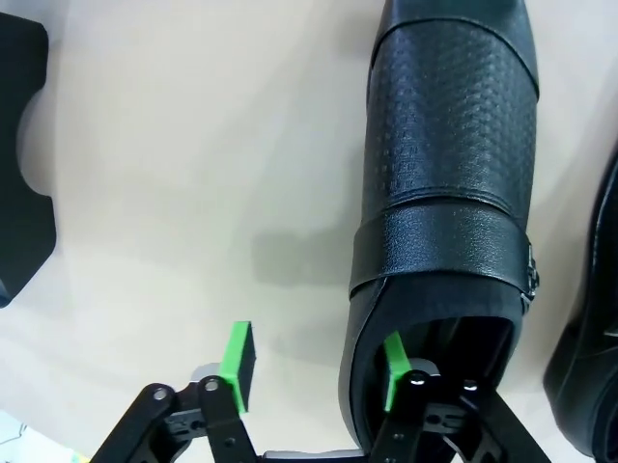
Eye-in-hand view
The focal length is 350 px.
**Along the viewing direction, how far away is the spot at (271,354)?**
230 mm

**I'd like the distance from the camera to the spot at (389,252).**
108 mm

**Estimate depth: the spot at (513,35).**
114 mm

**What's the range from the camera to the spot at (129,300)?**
226 mm

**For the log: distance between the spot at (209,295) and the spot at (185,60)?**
143 mm

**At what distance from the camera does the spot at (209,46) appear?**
160 mm

